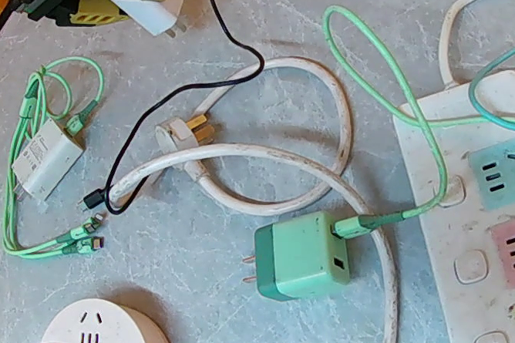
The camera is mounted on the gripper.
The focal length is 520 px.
The real-world width of the teal plug is close to five centimetres.
Relative to the camera, the teal plug sits at a depth of twenty-six centimetres.
The distance between the lens and the long white power strip is twenty-two centimetres.
